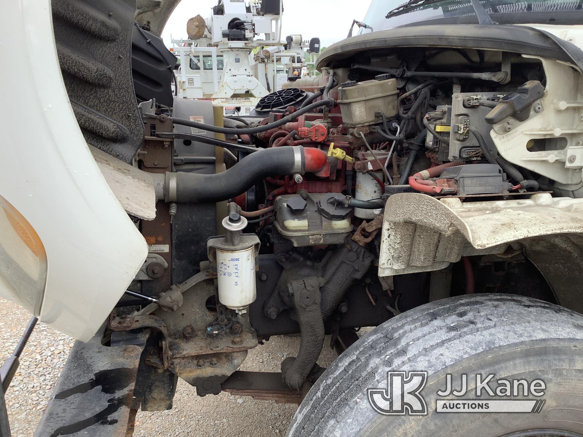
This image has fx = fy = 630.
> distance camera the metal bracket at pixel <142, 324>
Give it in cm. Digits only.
219.9
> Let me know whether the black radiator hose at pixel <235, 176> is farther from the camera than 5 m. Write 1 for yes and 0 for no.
0
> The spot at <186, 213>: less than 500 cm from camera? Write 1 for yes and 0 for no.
1
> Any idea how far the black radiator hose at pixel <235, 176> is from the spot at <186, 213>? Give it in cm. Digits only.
24.5
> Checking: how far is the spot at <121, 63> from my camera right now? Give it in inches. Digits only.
75.8
